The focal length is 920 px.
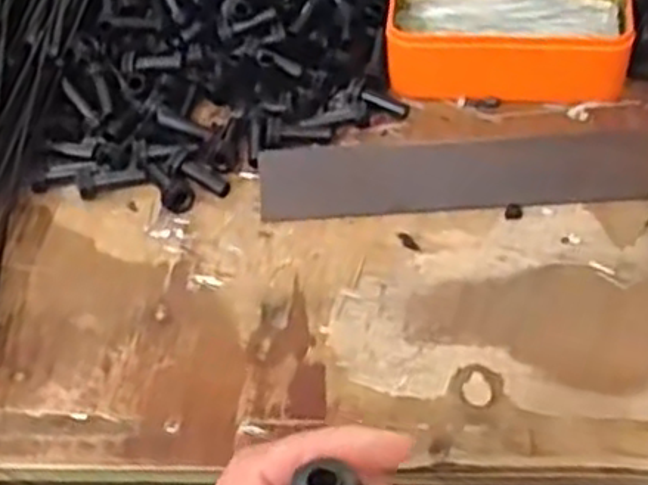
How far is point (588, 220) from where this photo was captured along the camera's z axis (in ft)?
1.62

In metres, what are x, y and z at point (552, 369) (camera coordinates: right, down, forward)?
(0.113, 0.063, 0.450)

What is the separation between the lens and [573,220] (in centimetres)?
49.6

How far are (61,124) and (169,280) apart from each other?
5.29 inches

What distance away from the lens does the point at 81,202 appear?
541mm

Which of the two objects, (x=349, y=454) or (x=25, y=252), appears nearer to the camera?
(x=349, y=454)

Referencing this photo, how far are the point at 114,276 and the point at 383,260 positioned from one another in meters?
0.15

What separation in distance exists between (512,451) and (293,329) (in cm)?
12.6

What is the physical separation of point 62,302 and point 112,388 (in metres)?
0.06

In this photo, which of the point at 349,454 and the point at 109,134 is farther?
the point at 109,134

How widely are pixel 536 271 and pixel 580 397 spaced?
0.243 feet

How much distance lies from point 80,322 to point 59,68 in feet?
0.54

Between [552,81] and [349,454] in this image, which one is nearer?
[349,454]

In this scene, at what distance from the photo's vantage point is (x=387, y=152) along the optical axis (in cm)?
51.7

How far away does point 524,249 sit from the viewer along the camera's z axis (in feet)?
1.61

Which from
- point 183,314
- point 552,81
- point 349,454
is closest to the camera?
point 349,454

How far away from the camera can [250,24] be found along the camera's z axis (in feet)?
1.88

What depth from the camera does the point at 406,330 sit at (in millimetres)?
469

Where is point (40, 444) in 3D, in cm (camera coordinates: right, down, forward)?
(-13.4, 9.6, 45.3)

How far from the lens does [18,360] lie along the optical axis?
0.48 metres

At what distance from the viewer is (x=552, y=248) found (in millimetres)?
488

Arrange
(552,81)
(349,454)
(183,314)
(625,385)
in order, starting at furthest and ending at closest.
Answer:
(552,81) → (183,314) → (625,385) → (349,454)

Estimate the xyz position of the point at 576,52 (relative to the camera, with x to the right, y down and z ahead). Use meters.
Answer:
(0.148, -0.111, 0.530)
